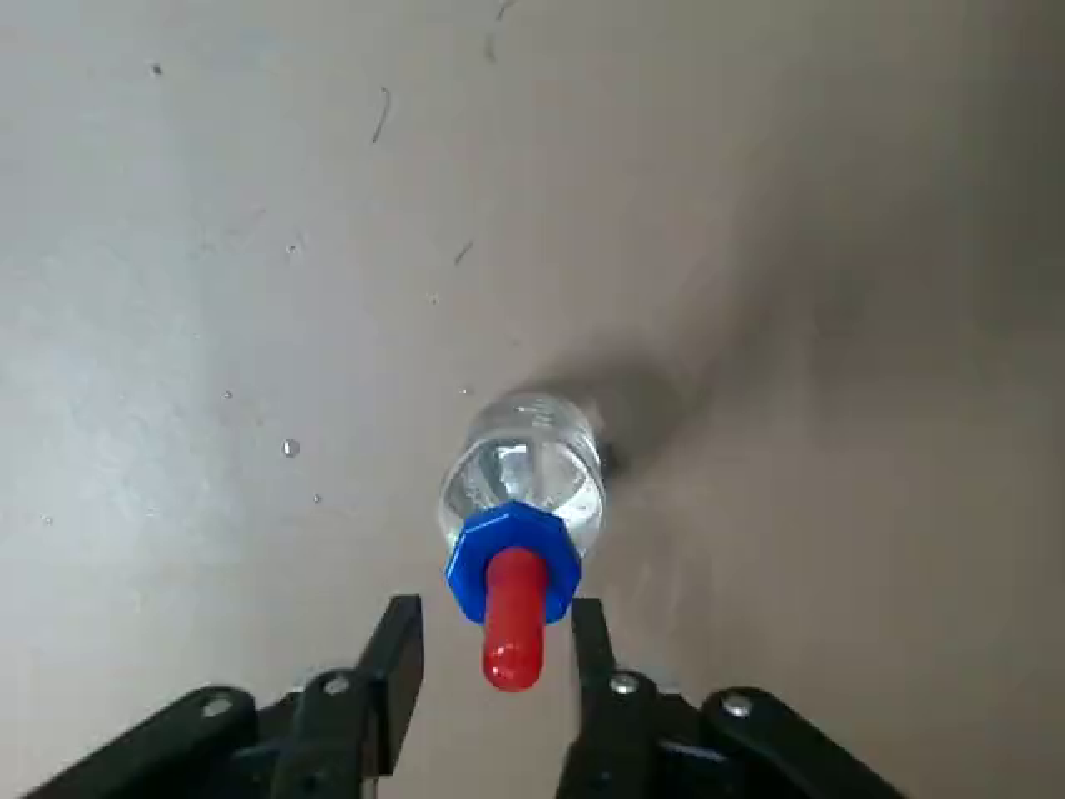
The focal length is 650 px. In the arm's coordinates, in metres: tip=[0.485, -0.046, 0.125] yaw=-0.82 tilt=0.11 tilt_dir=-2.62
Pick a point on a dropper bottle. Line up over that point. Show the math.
Dropper bottle: pixel (518, 508)
Going straight down, the gripper lands at: (499, 627)
Error right in the picture: about 0.004 m
Error up in the picture: about 0.022 m
Picture right, in the arm's axes = (cos(yaw), sin(yaw)) = (cos(-0.82), sin(-0.82)) = (0.682, -0.731)
Picture up, in the arm's axes = (-sin(yaw), cos(yaw)) = (0.731, 0.682)
Move = error right * picture right + error up * picture up = 0.004 * (0.682, -0.731) + 0.022 * (0.731, 0.682) = (0.019, 0.012) m
New position = tip + move = (0.485, -0.046) + (0.019, 0.012) = (0.504, -0.034) m
Distance to move = sqrt(0.019^2 + 0.012^2) = 0.022 m
Lined up already (within 0.02 m)? 0.022 >= 0.02, so no
